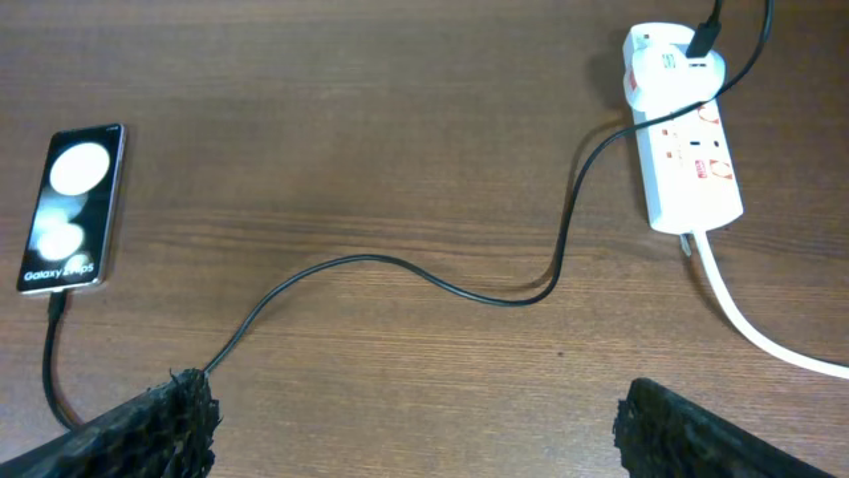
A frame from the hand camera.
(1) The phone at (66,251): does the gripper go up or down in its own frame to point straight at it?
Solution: down
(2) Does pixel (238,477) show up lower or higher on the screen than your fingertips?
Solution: lower
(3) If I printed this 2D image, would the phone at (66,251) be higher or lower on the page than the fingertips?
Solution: higher
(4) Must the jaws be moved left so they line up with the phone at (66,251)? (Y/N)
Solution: Y
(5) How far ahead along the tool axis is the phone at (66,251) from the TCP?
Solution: approx. 0.26 metres
